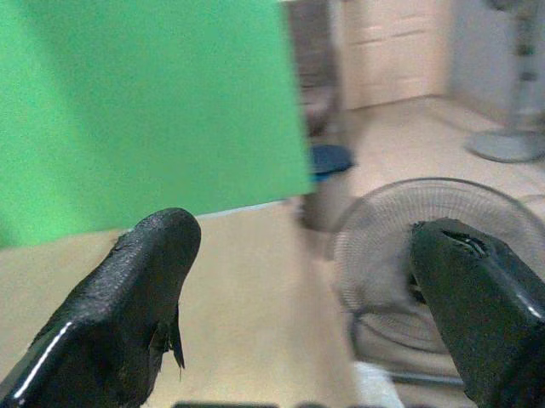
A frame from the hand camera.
Prompt: how far between point [23, 181] and point [450, 198]
Report lengths in cm. A rough figure will do.
Response: 76 cm

Prompt: How much farther than point [8, 113] is point [398, 207] from the camera? Report lengths in cm. A rough figure will do.
Response: 40 cm

Prompt: Please identify which of point [59, 59] and point [188, 232] is nearest the camera.
Response: point [188, 232]

Prompt: I'd like the distance from the camera to point [23, 181]. Report lengths in cm. A rough figure will do.
Response: 44 cm

Prompt: Please report the distance between the lens and point [217, 391]. Report lengths in cm. A rough figure will do.
Response: 25 cm

Prompt: i need the depth for point [450, 198]
Report lengths in cm. A rough figure will do.
Response: 74 cm

